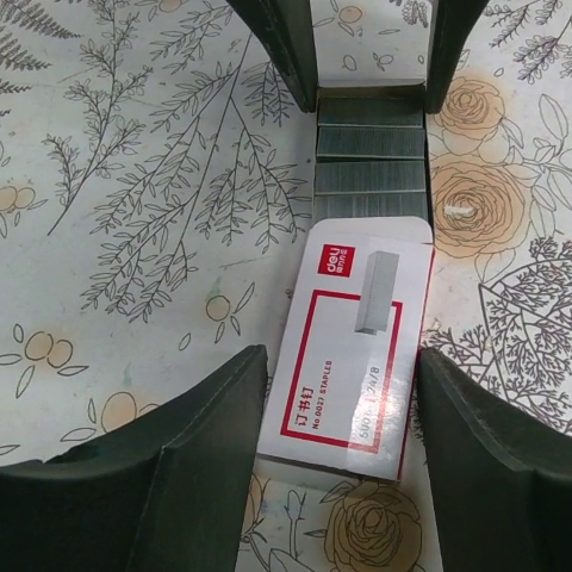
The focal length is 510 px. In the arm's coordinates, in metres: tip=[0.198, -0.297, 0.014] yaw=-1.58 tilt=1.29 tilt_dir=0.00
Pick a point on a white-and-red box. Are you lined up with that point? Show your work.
White-and-red box: at (335, 414)
Spot straight below the gripper: (342, 355)
Gap right in the picture ≈ -0.002 m
Gap up in the picture ≈ -0.018 m
Picture right, in the arm's axes = (cos(yaw), sin(yaw)) = (cos(-1.58), sin(-1.58)) = (-0.009, -1.000)
Picture up, in the arm's axes = (-sin(yaw), cos(yaw)) = (1.000, -0.009)
Move = gap right × picture right + gap up × picture up = -0.002 × (-0.009, -1.000) + (-0.018) × (1.000, -0.009) = (-0.018, 0.002) m
New position = tip + move = (0.198, -0.297) + (-0.018, 0.002) = (0.180, -0.295) m
Distance to move = √((-0.018)² + 0.002²) = 0.018 m
Lined up (within 0.02 m)? 0.018 < 0.02, so yes
